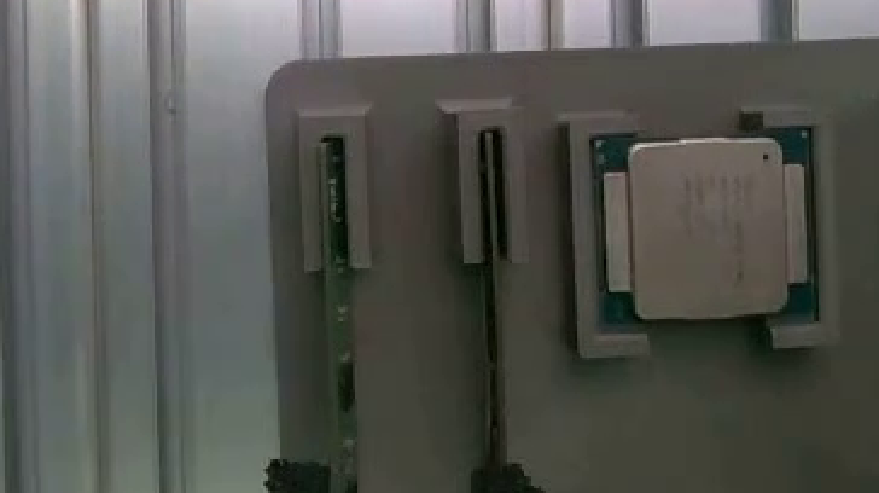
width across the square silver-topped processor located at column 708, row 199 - 0.037 meters
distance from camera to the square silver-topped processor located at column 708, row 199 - 0.226 meters
